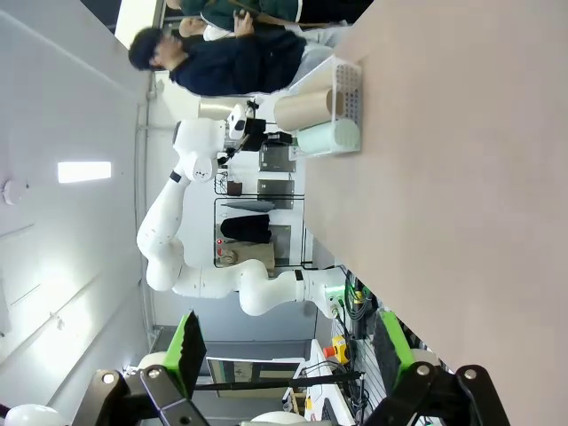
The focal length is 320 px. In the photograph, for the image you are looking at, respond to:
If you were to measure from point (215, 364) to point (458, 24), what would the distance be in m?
1.18

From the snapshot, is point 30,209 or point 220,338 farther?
point 220,338

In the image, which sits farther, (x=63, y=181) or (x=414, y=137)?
(x=63, y=181)

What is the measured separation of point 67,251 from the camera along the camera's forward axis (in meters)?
2.09

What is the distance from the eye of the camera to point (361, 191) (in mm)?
672

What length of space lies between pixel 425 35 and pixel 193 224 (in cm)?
414.5

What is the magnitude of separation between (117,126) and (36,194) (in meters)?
1.56

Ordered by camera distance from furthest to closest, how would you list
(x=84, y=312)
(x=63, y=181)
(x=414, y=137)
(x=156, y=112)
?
(x=156, y=112) → (x=84, y=312) → (x=63, y=181) → (x=414, y=137)

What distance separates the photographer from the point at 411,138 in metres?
0.46

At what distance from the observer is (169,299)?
4355mm

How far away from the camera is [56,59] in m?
1.58

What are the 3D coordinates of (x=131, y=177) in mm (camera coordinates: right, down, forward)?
(-1859, -568, 3573)

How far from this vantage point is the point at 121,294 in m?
3.30

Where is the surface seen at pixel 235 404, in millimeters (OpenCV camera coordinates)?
(-564, 2009, 3203)

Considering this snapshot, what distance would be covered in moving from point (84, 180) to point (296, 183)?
9.008ft

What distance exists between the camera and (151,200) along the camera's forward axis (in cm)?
409.7

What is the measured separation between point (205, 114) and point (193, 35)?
1.85 metres

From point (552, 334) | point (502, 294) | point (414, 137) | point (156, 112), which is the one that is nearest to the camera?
point (552, 334)

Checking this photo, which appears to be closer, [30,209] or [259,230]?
[30,209]

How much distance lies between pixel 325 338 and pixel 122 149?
3.41 m

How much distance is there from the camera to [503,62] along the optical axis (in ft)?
0.82

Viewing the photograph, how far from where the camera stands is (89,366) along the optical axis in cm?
231.1

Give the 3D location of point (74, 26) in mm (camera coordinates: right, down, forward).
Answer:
(-1530, -1429, 1652)
